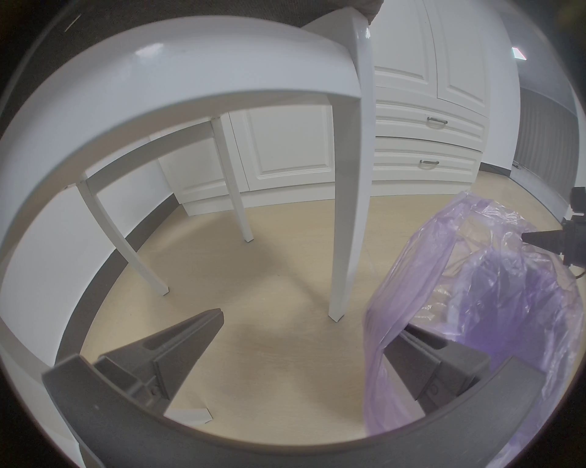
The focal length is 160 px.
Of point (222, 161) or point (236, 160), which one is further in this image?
point (236, 160)

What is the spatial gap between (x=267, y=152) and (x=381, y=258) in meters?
0.533

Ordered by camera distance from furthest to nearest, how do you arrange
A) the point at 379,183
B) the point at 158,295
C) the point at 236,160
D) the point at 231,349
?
1. the point at 379,183
2. the point at 236,160
3. the point at 158,295
4. the point at 231,349

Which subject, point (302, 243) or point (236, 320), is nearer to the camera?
point (236, 320)

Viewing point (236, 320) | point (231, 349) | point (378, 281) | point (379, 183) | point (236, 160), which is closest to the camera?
point (231, 349)

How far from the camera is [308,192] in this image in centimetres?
67.4

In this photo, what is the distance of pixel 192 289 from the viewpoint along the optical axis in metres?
0.398

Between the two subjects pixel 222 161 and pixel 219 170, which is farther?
pixel 219 170

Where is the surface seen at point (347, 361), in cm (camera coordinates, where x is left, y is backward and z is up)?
(-9.9, -22.9, -23.0)

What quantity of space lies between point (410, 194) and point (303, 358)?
0.799 meters

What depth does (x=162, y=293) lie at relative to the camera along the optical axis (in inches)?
15.02

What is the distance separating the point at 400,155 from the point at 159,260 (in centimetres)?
106.4

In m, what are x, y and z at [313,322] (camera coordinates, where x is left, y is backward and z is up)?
(-0.043, -0.299, -0.181)

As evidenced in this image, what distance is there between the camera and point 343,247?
6.49 inches

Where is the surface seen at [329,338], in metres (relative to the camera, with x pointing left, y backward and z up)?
(-0.071, -0.268, -0.203)

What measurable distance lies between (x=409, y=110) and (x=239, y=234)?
796mm

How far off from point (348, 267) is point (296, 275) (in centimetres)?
24.0

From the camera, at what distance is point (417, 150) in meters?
0.497

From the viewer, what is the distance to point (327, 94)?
64 millimetres

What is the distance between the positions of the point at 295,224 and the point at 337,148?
1.524 ft

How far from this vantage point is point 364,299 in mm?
321

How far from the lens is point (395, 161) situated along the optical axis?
0.545 meters

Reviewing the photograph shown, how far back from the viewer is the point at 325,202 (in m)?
0.676
